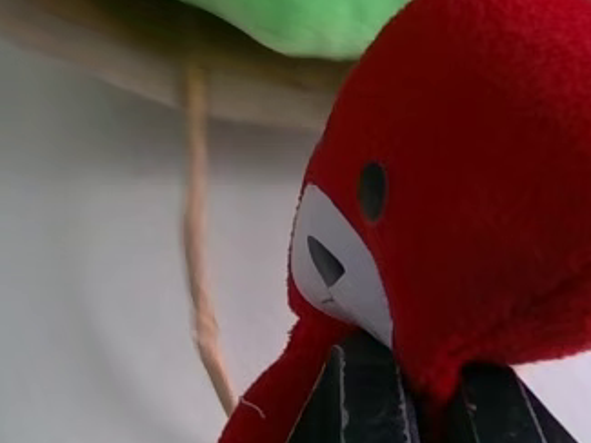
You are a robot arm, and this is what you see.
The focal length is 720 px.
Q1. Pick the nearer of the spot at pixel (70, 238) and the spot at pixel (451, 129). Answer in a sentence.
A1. It's the spot at pixel (451, 129).

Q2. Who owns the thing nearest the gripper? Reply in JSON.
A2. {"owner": null, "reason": "can't tell from the photo"}

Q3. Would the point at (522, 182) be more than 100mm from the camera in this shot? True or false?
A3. false

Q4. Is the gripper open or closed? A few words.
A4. Partly closed, around something

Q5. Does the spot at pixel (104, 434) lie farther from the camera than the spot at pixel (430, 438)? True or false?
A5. true

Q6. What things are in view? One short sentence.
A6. A red plush toy with a pale muzzle, dark gripper fingers, a thin tan cord or stick, and something green by a pale rim are in view.

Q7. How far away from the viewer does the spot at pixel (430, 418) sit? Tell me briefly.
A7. About 76mm.

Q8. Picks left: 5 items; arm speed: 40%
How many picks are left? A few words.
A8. 5 items

